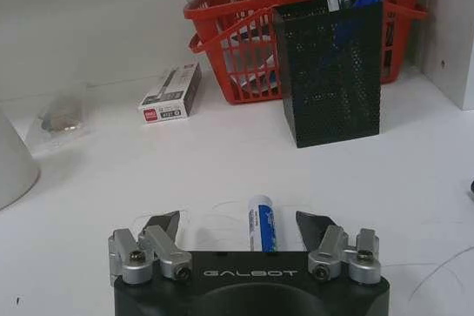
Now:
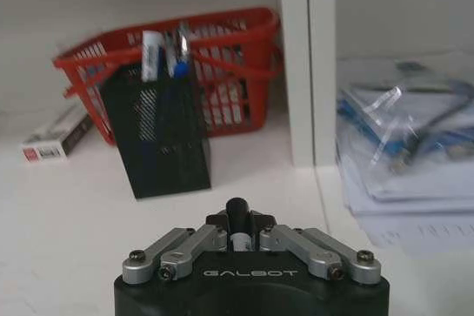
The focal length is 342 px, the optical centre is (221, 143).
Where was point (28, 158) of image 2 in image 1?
[147, 119]
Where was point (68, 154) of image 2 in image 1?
[189, 114]
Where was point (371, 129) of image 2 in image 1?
out of view
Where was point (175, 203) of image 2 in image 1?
[342, 149]
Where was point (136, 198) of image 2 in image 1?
[297, 145]
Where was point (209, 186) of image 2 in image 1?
[377, 132]
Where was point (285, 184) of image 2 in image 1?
[461, 125]
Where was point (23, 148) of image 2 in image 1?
[143, 109]
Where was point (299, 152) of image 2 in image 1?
[471, 93]
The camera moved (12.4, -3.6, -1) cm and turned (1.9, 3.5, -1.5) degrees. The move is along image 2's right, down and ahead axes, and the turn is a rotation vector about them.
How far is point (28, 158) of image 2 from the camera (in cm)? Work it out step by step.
Match in image 1: (147, 119)
Lens distortion: small
Without the rotation = (147, 119) rotated by (-1.9, -3.5, 1.5) degrees = (125, 128)
Disparity in x = 125 - 28 = 97 px
Pixels from centre = 125 - 221 = -96 px
Depth = (focal length · move right - pixels from centre · move ahead) / disparity = (342 · 12.4 - (-96) · (-1)) / 97 = (4240.8 - 96) / 97 = 4144.8 / 97 = 42.7 cm
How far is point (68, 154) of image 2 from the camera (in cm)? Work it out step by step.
Match in image 1: (189, 114)
Lens distortion: small
Without the rotation = (189, 114) rotated by (-1.9, -3.5, 1.5) degrees = (169, 124)
Disparity in x = 169 - 68 = 101 px
Pixels from centre = 169 - 221 = -52 px
Depth = (focal length · move right - pixels from centre · move ahead) / disparity = (342 · 12.4 - (-52) · (-1)) / 101 = (4240.8 - 52) / 101 = 4188.8 / 101 = 41.5 cm
